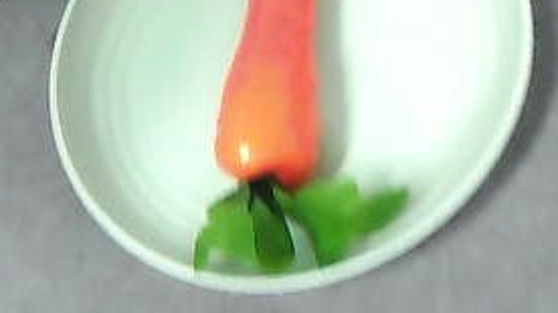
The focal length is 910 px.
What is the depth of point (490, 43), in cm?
35.8
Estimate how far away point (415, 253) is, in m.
0.36
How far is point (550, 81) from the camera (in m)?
0.36
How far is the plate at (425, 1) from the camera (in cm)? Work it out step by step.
Physical span ≈ 19.9 cm
Edges: (51, 65), (528, 65)
Span in pixels = 528 - 51 = 477 px
Distance = focal length × physical span / span in pixels = 910 × 19.9 / 477 = 38.0 cm
